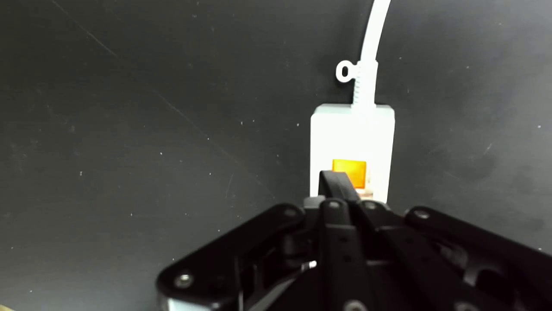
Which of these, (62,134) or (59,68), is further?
(62,134)

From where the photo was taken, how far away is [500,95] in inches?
7.65

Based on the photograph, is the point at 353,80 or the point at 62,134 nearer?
the point at 353,80

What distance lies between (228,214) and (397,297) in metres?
0.215

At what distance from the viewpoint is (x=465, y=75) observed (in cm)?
19.6

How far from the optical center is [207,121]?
0.844 ft

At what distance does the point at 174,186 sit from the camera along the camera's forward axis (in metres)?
0.290

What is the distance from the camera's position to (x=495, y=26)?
0.183m

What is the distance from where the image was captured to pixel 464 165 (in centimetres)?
21.4

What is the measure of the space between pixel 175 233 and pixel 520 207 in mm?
283

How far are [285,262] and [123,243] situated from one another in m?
0.274

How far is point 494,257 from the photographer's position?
9.8 centimetres

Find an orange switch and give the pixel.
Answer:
[351, 169]

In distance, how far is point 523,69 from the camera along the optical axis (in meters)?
0.187

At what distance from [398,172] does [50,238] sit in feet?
1.262

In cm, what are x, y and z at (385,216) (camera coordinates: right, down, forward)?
(4.1, 2.3, 12.1)

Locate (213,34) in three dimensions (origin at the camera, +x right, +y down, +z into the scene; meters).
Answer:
(-0.047, -0.090, 0.231)
